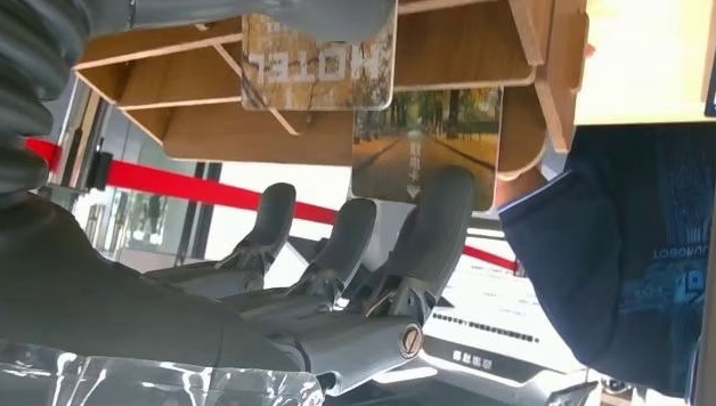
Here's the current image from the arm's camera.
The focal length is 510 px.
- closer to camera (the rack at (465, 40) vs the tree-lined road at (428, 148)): rack
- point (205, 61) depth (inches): 7.7
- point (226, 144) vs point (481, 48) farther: point (226, 144)
